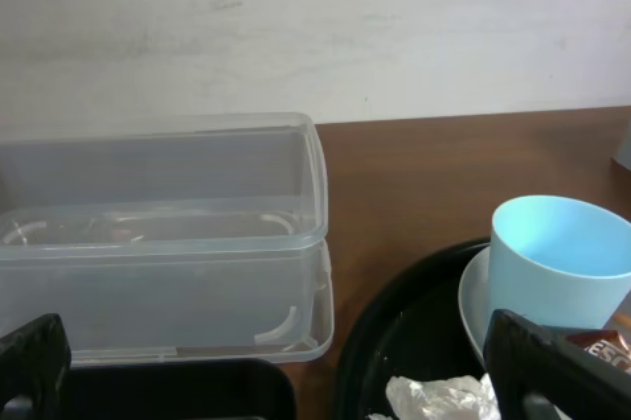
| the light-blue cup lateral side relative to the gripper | right |
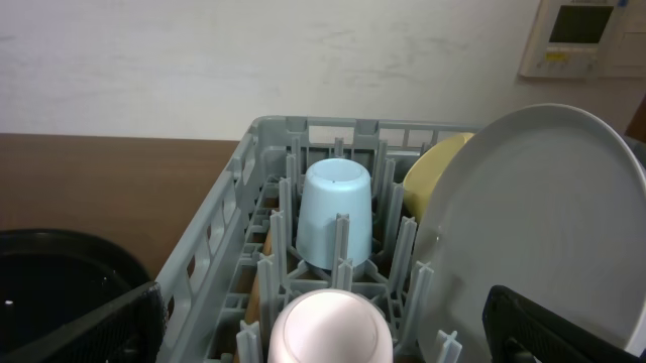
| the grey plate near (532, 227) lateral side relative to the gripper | right |
